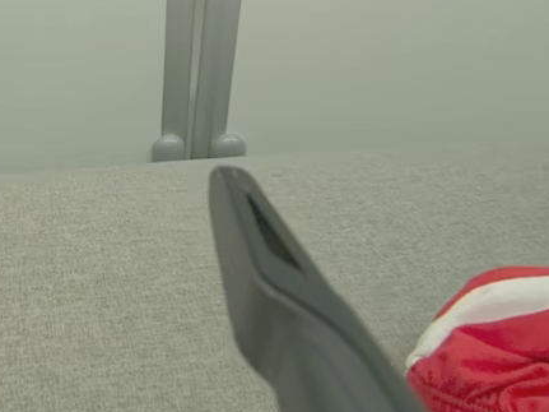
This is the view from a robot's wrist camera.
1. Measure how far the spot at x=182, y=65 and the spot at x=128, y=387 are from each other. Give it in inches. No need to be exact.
20 in.
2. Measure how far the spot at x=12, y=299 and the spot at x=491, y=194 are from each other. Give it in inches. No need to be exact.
11 in.
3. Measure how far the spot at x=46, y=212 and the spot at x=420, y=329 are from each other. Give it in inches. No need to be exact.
8 in.
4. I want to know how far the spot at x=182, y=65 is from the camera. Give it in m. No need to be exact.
0.69 m.
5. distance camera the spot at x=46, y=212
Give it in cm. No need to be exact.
34 cm.
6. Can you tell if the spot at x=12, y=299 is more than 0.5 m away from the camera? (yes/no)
No.
